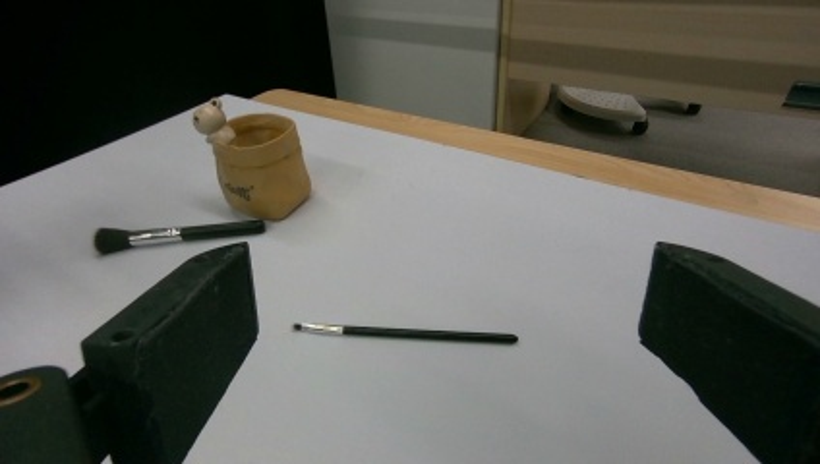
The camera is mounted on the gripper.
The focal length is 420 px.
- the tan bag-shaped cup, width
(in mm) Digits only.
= 75
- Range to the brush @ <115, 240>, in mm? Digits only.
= 364
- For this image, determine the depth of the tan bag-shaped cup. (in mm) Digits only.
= 353
